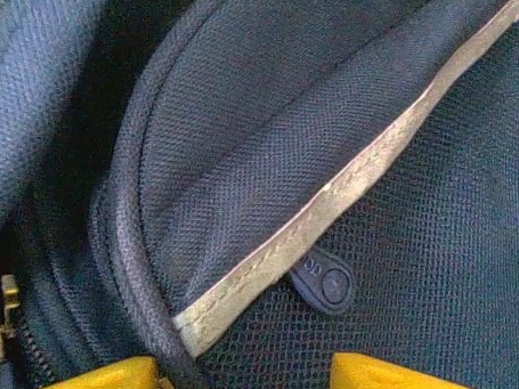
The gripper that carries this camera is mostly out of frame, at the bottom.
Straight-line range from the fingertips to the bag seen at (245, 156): 47 mm.
